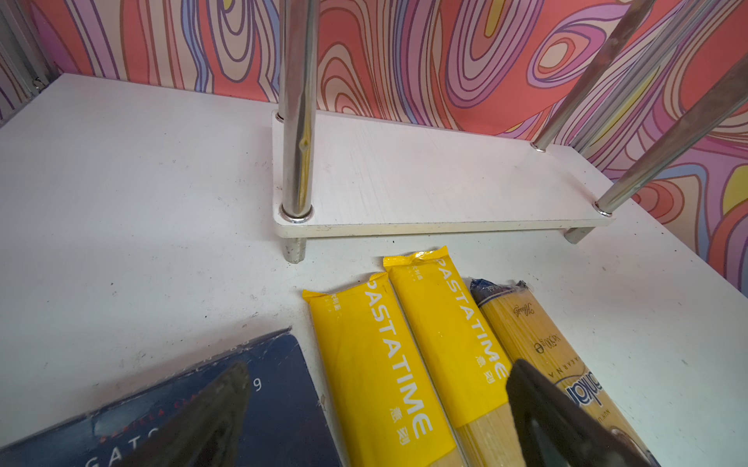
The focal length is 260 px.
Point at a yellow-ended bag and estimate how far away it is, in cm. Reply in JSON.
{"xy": [393, 422], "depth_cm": 19.2}
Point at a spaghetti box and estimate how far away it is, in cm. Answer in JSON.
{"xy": [284, 436], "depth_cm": 14.3}
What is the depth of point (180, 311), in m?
0.228
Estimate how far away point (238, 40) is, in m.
0.445
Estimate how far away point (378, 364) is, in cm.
21.5
